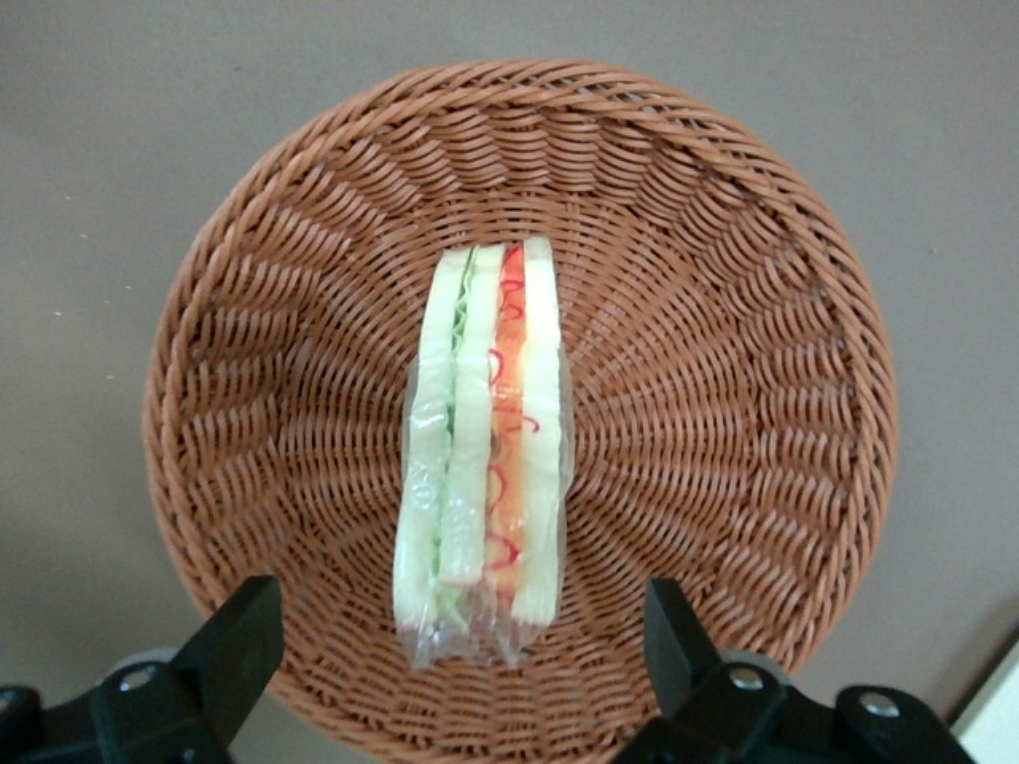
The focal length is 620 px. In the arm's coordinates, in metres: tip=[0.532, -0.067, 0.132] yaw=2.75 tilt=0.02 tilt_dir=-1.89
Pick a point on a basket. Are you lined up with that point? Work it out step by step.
Basket: pixel (287, 319)
Spot straight below the gripper: (469, 575)
Gap right in the image ~ -0.086 m
Gap up in the image ~ 0.069 m
Image right, in the arm's axes = (cos(yaw), sin(yaw)) = (cos(2.75), sin(2.75)) = (-0.924, 0.382)
Image up, in the arm's axes = (-sin(yaw), cos(yaw)) = (-0.382, -0.924)
Move = gap right * image right + gap up * image up = -0.086 * (-0.924, 0.382) + 0.069 * (-0.382, -0.924) = (0.053, -0.097) m
Goal = tip + move = (0.532, -0.067) + (0.053, -0.097) = (0.585, -0.164) m
Length of the move = sqrt(0.053**2 + (-0.097)**2) = 0.111 m
Lined up (within 0.02 m)? 0.111 >= 0.02, so no
